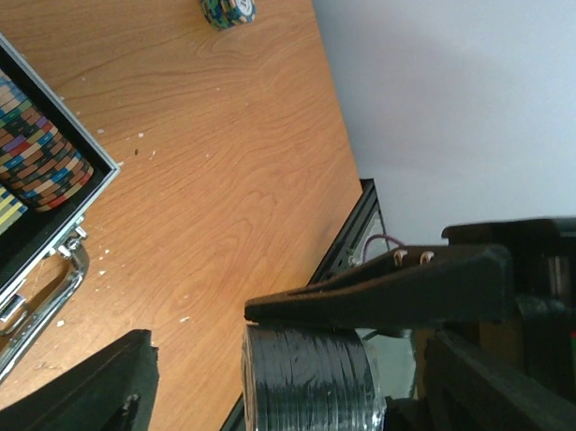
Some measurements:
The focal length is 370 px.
What depth does the camera see the case @ 69,216 at? In mm, please.
That's 208 millimetres.
Pixel 483,316 nearer to the lens than pixel 431,184? Reply YES or NO.
YES
Would pixel 420,128 be more than 300 millimetres from the camera in this shot? Reply YES or NO.
YES
